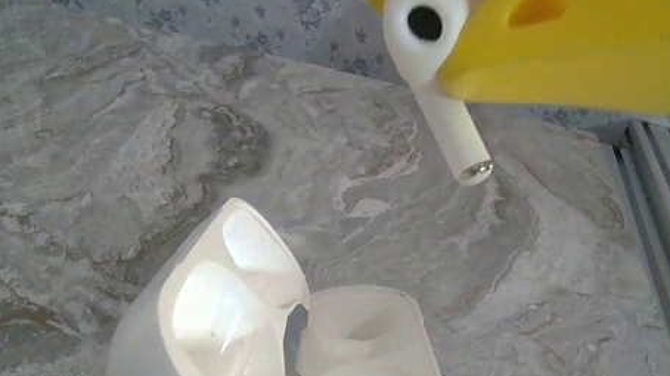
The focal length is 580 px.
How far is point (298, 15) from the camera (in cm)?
63.0
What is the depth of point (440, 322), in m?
0.331
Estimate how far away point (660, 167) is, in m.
0.543
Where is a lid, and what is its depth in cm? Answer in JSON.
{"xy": [202, 348], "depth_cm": 6.3}
